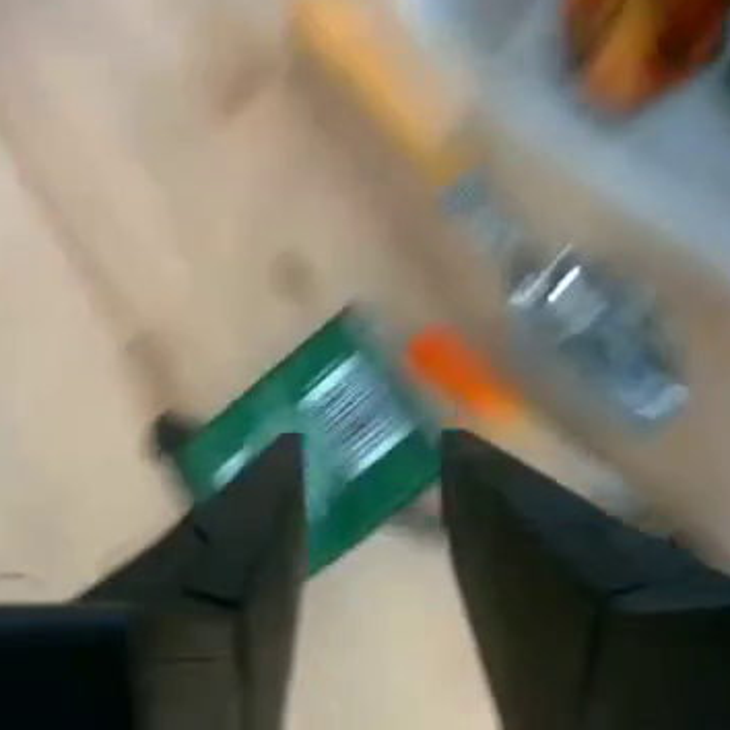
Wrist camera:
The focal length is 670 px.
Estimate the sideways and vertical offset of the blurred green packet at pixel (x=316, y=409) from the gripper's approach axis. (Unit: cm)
1.3 to the left, then 3.2 down
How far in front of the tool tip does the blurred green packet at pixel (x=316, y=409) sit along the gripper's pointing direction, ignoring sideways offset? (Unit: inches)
3.6
